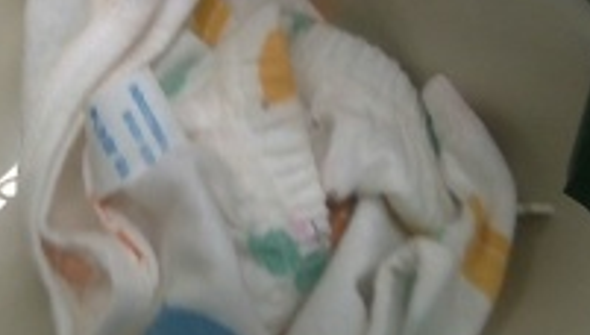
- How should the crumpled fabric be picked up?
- Pinch a raised fold of the fabric and lift it gently.
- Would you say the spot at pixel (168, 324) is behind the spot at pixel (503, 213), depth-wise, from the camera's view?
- No
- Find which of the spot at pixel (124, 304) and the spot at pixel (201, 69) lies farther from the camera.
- The spot at pixel (201, 69)
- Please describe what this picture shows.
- The picture is a blurry close-up of crumpled, mostly white fabric with yellow, green and blue patches and a white label bearing blue print, lying on a greyish surface.
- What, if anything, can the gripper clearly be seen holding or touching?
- Nothing that can be clearly seen.
